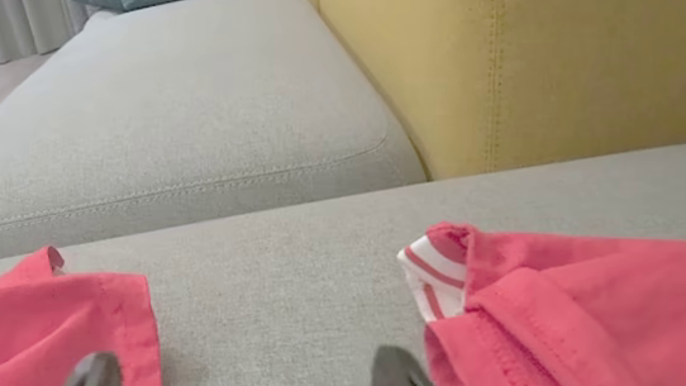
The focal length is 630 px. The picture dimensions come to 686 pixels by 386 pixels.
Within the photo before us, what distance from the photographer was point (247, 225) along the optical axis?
1.256 ft

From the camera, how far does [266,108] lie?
0.66m

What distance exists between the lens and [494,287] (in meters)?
0.20

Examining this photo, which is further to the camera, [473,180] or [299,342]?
[473,180]

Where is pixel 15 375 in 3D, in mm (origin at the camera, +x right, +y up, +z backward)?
(-118, -64, -204)

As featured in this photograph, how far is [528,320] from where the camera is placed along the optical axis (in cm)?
17.9

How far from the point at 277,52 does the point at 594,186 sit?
57.8cm

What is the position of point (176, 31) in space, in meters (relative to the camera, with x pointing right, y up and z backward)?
(-0.288, 0.277, -1.117)

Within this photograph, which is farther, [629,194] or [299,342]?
[629,194]

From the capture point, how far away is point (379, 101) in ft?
2.31

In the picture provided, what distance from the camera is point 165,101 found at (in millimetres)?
698

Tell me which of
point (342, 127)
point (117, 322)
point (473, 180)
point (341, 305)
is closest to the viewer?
point (117, 322)

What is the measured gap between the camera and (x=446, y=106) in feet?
1.94

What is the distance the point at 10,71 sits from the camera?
10.354ft

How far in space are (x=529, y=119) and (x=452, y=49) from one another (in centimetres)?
8.6

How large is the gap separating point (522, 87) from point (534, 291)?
0.36m

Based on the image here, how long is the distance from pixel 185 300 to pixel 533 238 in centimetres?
15.8

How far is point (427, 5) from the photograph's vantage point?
59.9 centimetres

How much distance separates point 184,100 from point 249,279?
16.91 inches

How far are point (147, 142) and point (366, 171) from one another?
0.709ft

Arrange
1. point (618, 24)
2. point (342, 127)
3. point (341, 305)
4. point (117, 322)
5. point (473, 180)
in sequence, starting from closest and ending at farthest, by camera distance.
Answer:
point (117, 322)
point (341, 305)
point (473, 180)
point (618, 24)
point (342, 127)

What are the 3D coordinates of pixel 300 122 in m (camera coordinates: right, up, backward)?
(-0.043, 0.067, -0.635)

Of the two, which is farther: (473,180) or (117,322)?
(473,180)
